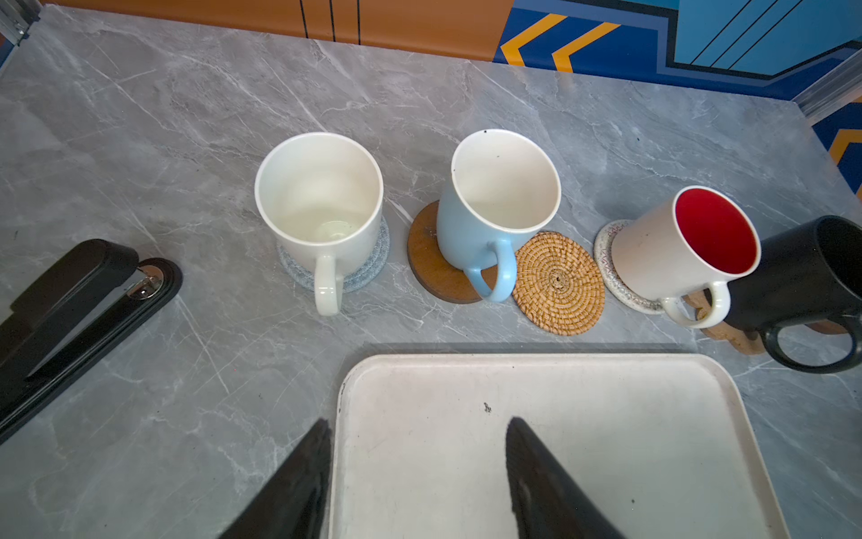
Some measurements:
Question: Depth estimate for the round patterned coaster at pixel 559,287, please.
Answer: 0.318 m

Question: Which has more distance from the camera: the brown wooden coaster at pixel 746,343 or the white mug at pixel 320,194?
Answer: the brown wooden coaster

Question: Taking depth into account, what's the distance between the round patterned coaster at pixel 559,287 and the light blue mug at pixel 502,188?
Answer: 0.123 m

